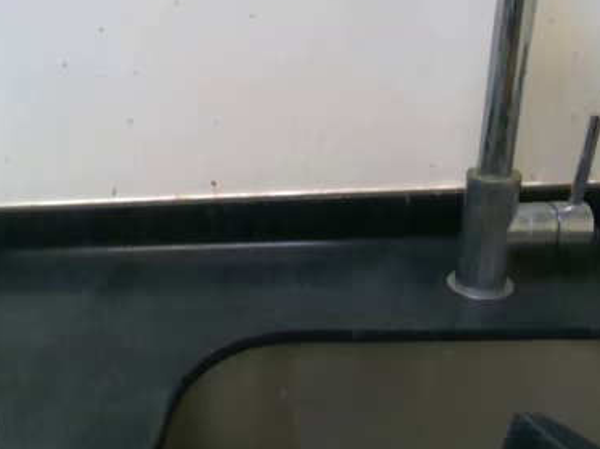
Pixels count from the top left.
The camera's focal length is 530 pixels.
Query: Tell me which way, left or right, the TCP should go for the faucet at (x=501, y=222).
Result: right
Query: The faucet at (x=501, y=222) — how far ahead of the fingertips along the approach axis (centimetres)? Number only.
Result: 28.8
